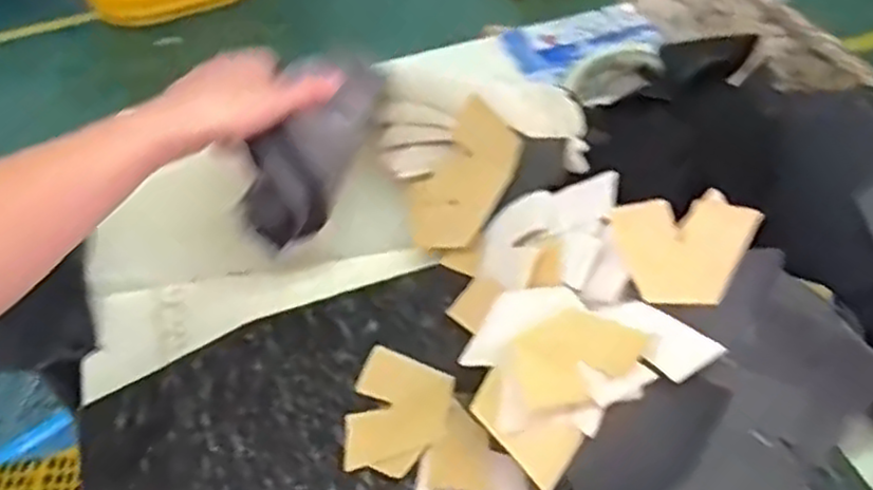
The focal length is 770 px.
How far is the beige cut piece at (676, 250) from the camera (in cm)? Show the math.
Edge pixels: (608, 217), (763, 217)
Real size: about 9.0 cm
Size in the image = 763 - 608 = 155 px
Depth = focal length * real size / size in the image = 770 * 9.0 / 155 = 44.7 cm
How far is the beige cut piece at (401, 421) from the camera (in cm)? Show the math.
Edge pixels: (385, 347), (346, 471)
Real size: about 7.7 cm
Size in the image = sqrt((385 - 346)^2 + (471 - 347)^2) = 130 px
Depth = focal length * real size / size in the image = 770 * 7.7 / 130 = 45.6 cm
